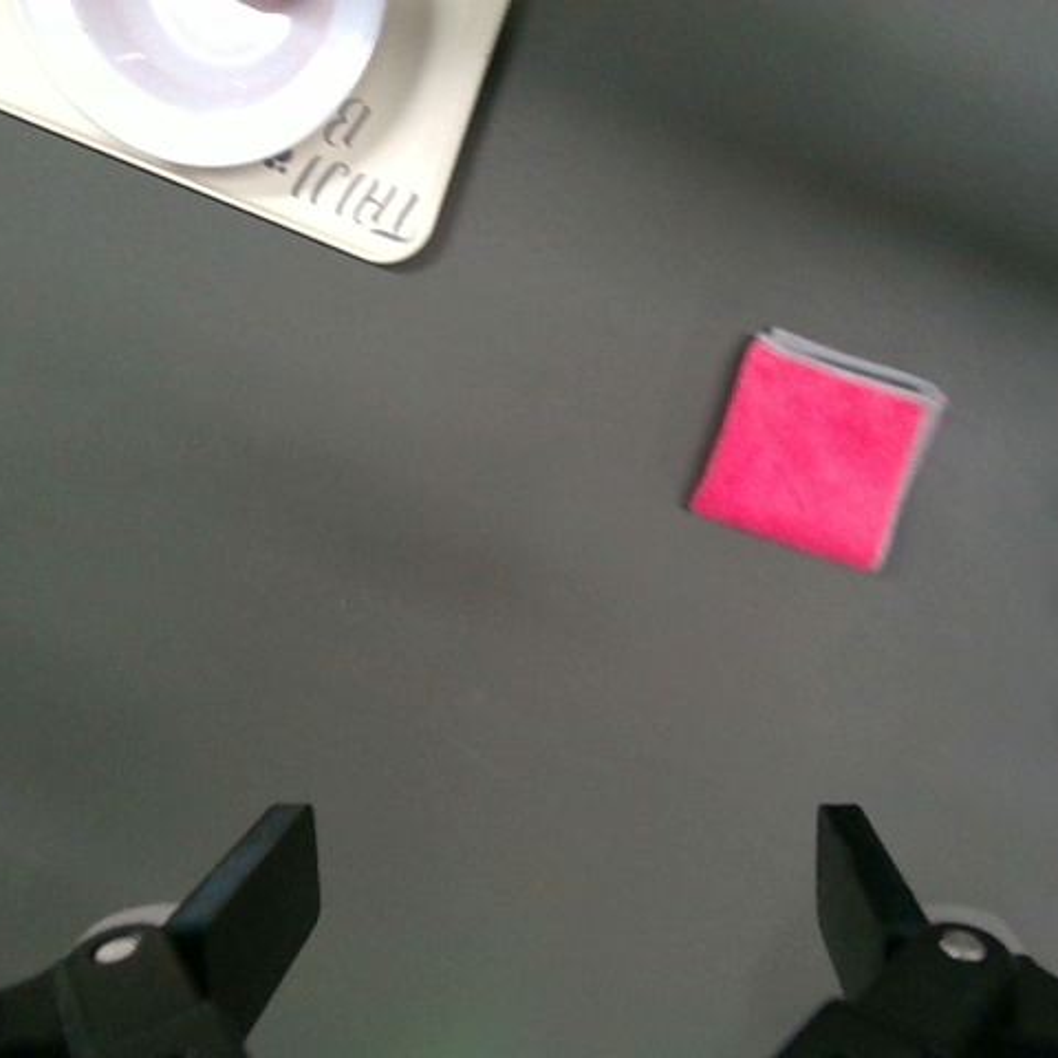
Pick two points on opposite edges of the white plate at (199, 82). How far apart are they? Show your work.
Real span ~ 18.2 cm
Edge pixels: (58, 83), (353, 83)
Apparent span = 353 - 58 = 295 px
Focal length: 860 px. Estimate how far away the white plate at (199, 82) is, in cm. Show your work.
Depth = focal length * real span / apparent span = 860 * 18.2 / 295 = 53.1 cm
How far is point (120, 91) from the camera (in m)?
0.52
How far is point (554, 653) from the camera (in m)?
0.57
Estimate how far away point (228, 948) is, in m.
0.12
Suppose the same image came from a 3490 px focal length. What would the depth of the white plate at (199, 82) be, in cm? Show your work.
Depth = focal length * real span / apparent span = 3490 * 18.2 / 295 = 215.3 cm
